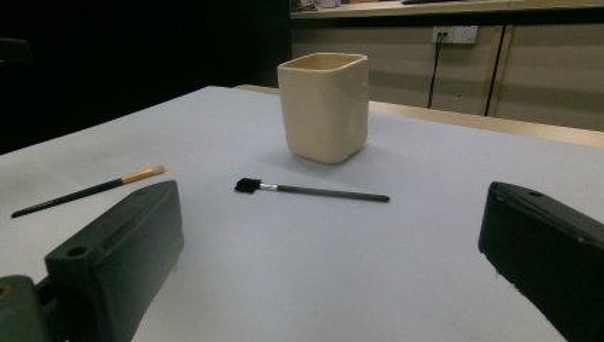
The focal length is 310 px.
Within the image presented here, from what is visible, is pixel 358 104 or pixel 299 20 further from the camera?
pixel 299 20

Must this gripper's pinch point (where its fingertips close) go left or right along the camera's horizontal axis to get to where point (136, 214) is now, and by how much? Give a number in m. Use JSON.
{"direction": "left", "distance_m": 0.046}

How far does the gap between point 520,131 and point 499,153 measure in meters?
0.128

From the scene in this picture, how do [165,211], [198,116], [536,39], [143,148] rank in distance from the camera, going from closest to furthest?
[165,211]
[143,148]
[198,116]
[536,39]

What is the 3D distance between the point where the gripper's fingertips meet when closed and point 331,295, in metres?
0.126

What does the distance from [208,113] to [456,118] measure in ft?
1.394

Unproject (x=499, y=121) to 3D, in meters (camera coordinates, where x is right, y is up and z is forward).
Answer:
(0.303, 0.076, 0.469)

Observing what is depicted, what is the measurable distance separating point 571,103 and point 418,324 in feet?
4.730

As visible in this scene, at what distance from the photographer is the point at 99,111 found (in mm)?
908

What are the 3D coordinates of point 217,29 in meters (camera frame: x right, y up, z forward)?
(-0.312, 0.531, 1.149)

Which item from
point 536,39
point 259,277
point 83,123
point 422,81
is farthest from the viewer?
point 422,81

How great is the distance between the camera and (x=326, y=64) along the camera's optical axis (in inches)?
14.94

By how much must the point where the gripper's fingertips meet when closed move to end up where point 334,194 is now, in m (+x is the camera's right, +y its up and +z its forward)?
(0.024, -0.015, 0.197)

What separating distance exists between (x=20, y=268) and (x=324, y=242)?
25.9cm

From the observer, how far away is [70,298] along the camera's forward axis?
0.180ft

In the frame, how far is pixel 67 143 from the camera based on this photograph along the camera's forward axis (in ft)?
1.656

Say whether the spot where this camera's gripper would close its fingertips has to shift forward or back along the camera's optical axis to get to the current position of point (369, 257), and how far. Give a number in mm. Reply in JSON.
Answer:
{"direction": "forward", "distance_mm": 124}

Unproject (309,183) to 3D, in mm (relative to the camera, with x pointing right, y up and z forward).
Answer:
(10, -13, 335)

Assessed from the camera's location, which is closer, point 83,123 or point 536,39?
point 83,123

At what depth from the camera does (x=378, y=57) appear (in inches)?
60.50

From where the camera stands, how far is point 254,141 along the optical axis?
0.441 metres

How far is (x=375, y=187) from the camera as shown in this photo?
31.6 centimetres

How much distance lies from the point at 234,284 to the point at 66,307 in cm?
18.2

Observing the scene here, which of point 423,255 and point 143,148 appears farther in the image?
point 143,148

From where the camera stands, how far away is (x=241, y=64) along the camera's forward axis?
127.2cm

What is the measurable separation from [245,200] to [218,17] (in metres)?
1.049

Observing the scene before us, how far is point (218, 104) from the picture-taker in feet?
1.987
